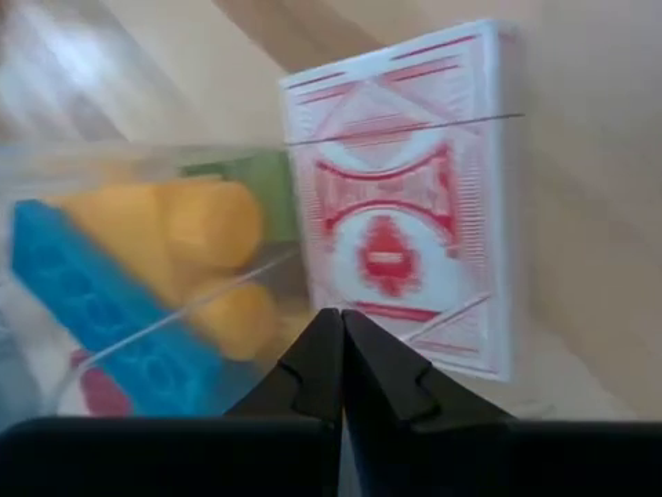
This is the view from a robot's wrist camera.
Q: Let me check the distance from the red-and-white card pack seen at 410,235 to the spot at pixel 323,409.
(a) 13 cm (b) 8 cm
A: (b) 8 cm
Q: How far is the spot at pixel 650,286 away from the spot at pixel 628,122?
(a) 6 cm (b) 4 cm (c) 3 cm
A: (b) 4 cm
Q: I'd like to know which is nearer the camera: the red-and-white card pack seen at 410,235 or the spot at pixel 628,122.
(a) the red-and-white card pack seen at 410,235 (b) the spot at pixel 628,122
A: (b) the spot at pixel 628,122
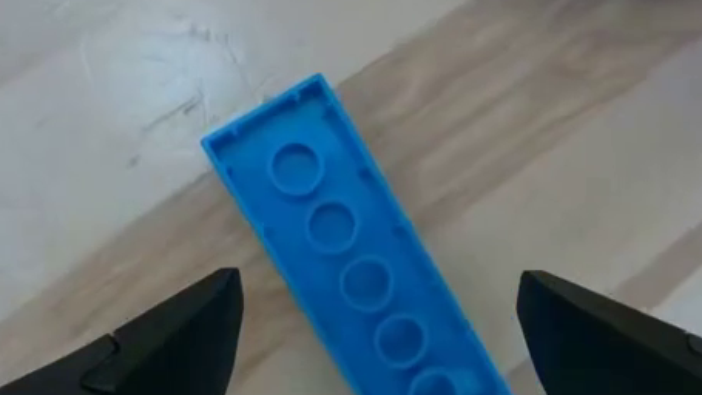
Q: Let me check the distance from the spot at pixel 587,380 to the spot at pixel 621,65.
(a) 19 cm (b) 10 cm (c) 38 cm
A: (b) 10 cm
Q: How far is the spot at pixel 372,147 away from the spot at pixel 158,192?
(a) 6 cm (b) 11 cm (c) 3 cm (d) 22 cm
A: (a) 6 cm
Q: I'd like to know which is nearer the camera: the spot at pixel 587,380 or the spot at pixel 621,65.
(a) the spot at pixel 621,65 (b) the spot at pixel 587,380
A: (b) the spot at pixel 587,380
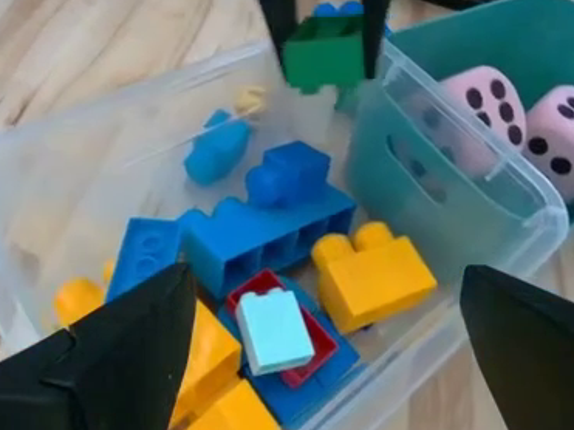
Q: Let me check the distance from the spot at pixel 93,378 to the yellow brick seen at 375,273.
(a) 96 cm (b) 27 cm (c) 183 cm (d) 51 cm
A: (b) 27 cm
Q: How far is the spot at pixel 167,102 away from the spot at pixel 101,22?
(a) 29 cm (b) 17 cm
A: (a) 29 cm
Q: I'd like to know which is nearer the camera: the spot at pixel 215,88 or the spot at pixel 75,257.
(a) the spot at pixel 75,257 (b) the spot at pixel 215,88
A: (b) the spot at pixel 215,88
